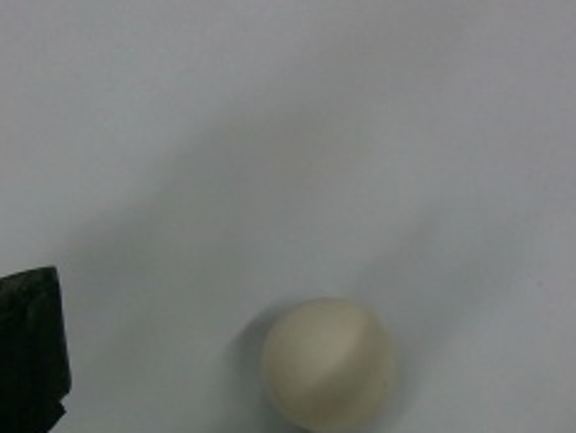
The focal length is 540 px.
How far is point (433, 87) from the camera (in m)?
0.208
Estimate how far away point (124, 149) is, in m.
0.206
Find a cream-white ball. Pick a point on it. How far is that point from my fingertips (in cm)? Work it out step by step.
Where the fingertips would meet: pixel (325, 305), depth ≈ 11.4 cm
Cream-white ball: pixel (327, 360), depth ≈ 14.7 cm
Ahead = object depth − fingertip depth = 14.7 − 11.4 = 3.3 cm
Right of the fingertips ≈ 0.4 cm
Down from the fingertips ≈ 1.7 cm
Straight-line distance = √(ahead² + right² + down²) = √(3.3² + 0.4² + 1.7²) = 3.7 cm
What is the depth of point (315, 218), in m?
0.196
